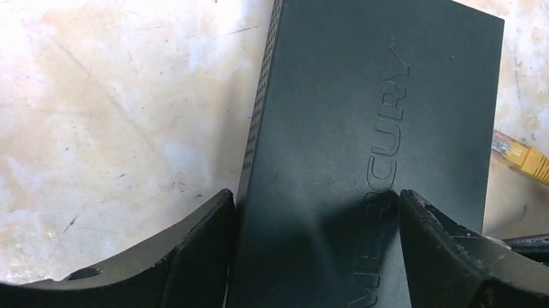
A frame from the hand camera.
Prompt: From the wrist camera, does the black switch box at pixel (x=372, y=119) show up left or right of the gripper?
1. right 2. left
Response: 1

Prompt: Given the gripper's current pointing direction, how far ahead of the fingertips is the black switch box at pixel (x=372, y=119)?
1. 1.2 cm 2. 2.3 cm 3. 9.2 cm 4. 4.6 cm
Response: 2

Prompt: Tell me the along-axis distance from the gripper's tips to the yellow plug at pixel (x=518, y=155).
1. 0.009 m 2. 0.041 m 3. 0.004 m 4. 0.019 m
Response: 2

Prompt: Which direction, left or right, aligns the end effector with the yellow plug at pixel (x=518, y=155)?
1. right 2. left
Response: 1

